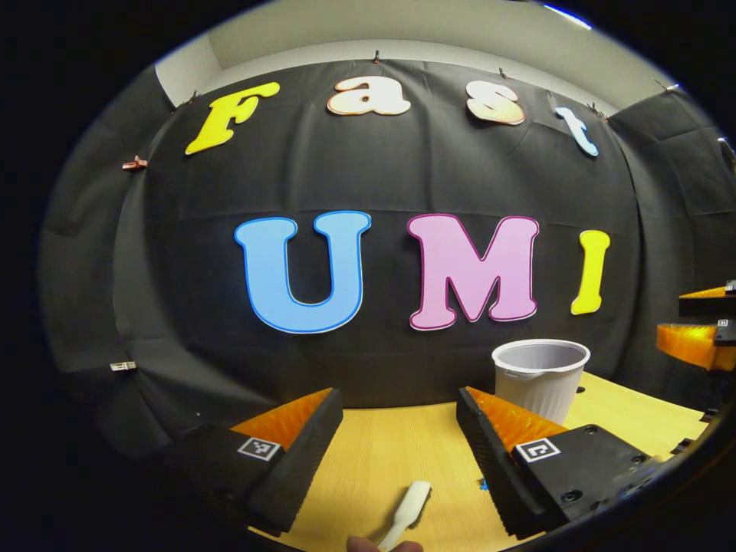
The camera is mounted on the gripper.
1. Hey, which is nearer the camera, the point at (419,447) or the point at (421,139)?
The point at (419,447), I think.
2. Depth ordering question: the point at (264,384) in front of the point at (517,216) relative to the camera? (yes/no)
no
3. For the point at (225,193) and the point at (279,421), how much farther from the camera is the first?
By about 32.5 centimetres.
